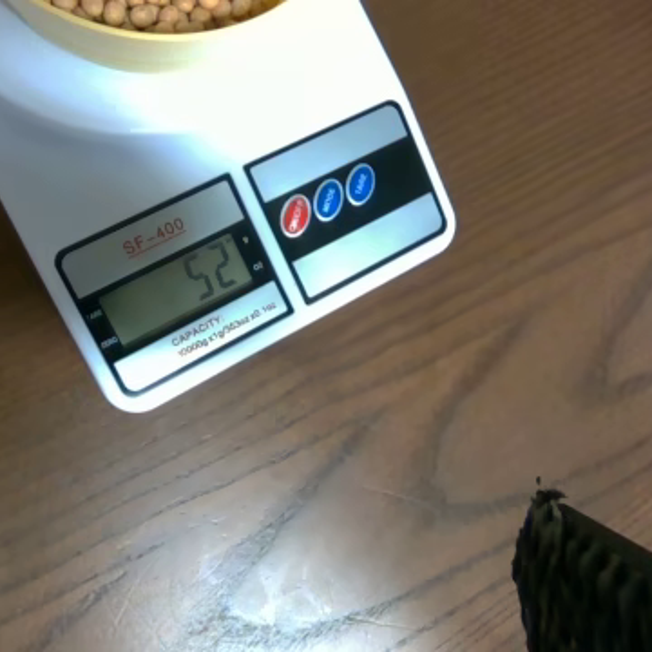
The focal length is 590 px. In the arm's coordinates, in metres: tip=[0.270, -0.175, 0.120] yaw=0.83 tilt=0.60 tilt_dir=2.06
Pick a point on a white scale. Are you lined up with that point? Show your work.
White scale: at (209, 236)
Going straight down, the gripper lands at: (172, 451)
Gap right in the image ≈ 0.009 m
Gap up in the image ≈ 0.077 m
Image right, in the arm's axes = (cos(yaw), sin(yaw)) = (cos(0.83), sin(0.83)) = (0.675, 0.738)
Image up, in the arm's axes = (-sin(yaw), cos(yaw)) = (-0.738, 0.675)
Move = gap right × image right + gap up × image up = 0.009 × (0.675, 0.738) + 0.077 × (-0.738, 0.675) = (-0.051, 0.059) m
Goal = tip + move = (0.270, -0.175) + (-0.051, 0.059) = (0.219, -0.116) m
Distance to move = √((-0.051)² + 0.059²) = 0.078 m
Lined up (within 0.02 m)? 0.078 ≥ 0.02, so no
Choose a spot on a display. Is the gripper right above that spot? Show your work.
Display: at (192, 287)
Going straight down, the gripper lands at: (172, 451)
Gap right in the image ≈ 0.004 m
Gap up in the image ≈ 0.059 m
Image right, in the arm's axes = (cos(yaw), sin(yaw)) = (cos(0.83), sin(0.83)) = (0.675, 0.738)
Image up, in the arm's axes = (-sin(yaw), cos(yaw)) = (-0.738, 0.675)
Move = gap right × image right + gap up × image up = 0.004 × (0.675, 0.738) + 0.059 × (-0.738, 0.675) = (-0.041, 0.043) m
Goal = tip + move = (0.270, -0.175) + (-0.041, 0.043) = (0.229, -0.132) m
Distance to move = √((-0.041)² + 0.043²) = 0.059 m
Lined up (within 0.02 m)? 0.059 ≥ 0.02, so no
